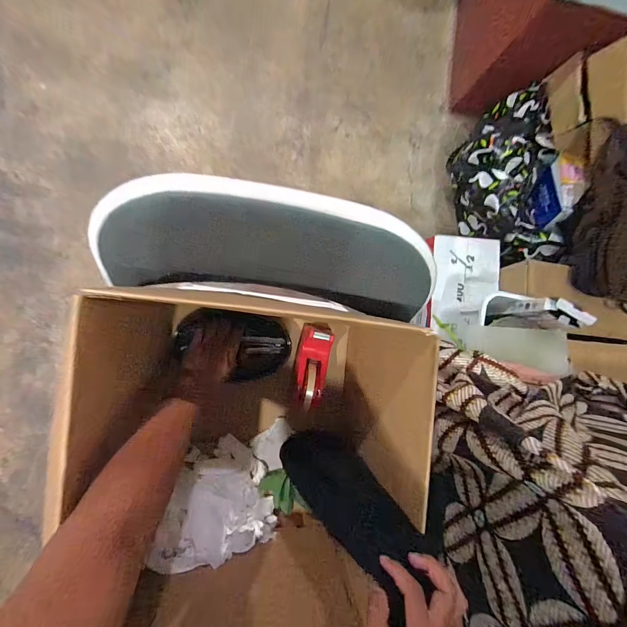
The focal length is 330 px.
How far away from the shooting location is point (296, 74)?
3.914 feet

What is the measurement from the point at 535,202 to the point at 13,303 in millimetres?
1684

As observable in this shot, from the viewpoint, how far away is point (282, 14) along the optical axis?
1192 mm

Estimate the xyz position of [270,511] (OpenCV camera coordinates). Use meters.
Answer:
(-0.087, 0.407, 0.681)

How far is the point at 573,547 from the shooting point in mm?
379

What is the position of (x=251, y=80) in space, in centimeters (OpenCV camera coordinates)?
(-21.7, -81.9, 116.9)

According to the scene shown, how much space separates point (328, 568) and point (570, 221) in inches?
41.28

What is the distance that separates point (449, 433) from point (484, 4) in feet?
4.71

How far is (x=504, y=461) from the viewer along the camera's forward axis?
1.506 feet

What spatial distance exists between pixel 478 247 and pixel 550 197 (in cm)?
28.3

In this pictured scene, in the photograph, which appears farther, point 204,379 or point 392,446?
point 204,379

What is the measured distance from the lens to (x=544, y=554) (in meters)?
0.42

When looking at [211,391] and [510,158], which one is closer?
[211,391]

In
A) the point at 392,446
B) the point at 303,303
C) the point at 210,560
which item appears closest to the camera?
the point at 392,446

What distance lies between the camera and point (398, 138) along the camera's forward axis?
124.8 cm

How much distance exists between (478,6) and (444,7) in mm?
189

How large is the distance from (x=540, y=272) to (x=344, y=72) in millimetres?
978

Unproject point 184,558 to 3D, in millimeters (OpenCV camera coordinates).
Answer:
(-223, 426, 577)

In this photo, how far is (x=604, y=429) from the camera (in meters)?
0.74

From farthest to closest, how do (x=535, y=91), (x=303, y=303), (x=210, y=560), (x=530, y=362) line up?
1. (x=535, y=91)
2. (x=530, y=362)
3. (x=210, y=560)
4. (x=303, y=303)

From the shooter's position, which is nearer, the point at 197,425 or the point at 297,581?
the point at 297,581

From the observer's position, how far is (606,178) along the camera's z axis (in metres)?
0.83

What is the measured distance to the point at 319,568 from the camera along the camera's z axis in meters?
0.60
